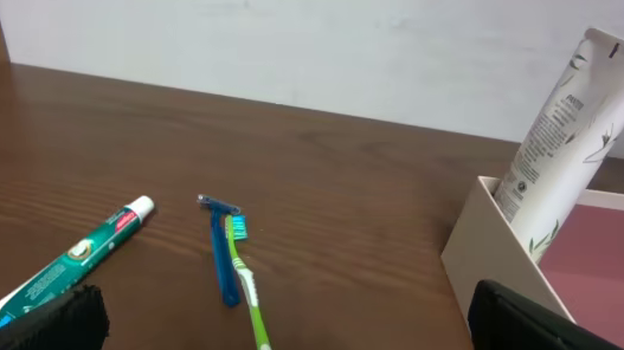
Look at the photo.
The gripper is, relative to the teal toothpaste tube seen at (x=66, y=271) in this image, on the right.
The white cap seen at (x=142, y=205) is the target; the vertical direction the teal toothpaste tube seen at (x=66, y=271) needs to travel in the image is up.
Horizontal move in the image needed to bring the teal toothpaste tube seen at (x=66, y=271) to the green toothbrush seen at (x=235, y=220): right.
Decreasing the gripper's distance from the white cap seen at (x=142, y=205) requires a lateral move to the left.
